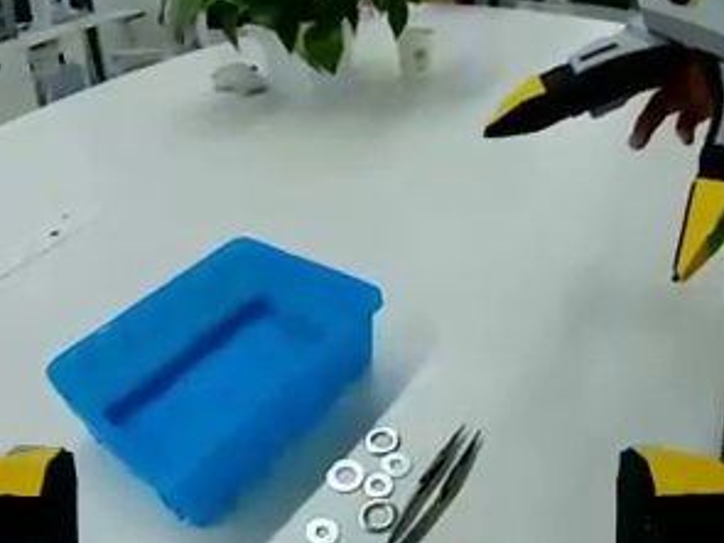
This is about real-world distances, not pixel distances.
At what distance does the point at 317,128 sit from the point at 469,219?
291mm

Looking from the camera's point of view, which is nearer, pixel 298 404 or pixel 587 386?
pixel 298 404

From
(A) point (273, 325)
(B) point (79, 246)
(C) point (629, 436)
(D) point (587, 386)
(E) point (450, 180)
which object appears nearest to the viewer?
(C) point (629, 436)

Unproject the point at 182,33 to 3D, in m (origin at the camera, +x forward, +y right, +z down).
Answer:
(0.644, -0.252, -0.332)

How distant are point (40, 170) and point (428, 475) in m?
0.648

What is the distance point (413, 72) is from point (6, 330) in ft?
2.428

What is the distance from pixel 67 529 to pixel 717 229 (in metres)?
0.314

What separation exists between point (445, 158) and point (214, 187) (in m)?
0.258

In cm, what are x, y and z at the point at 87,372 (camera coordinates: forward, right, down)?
(26.8, -15.9, 6.2)

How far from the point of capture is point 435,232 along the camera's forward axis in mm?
446

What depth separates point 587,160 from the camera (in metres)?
0.556

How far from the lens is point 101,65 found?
3.122 meters

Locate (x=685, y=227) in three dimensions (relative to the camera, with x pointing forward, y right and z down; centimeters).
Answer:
(25.1, 18.3, -2.1)

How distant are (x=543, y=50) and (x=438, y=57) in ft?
0.888

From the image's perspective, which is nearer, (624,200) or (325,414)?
(325,414)

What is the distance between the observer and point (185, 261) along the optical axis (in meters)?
0.424

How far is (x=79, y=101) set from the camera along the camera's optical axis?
35.60 inches

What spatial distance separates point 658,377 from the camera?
0.292m

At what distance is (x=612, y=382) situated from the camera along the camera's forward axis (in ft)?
0.967

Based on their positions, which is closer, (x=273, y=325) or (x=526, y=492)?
(x=526, y=492)

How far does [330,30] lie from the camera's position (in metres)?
0.633

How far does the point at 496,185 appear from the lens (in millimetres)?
513

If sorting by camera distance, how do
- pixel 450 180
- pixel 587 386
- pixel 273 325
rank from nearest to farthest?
pixel 587 386, pixel 273 325, pixel 450 180
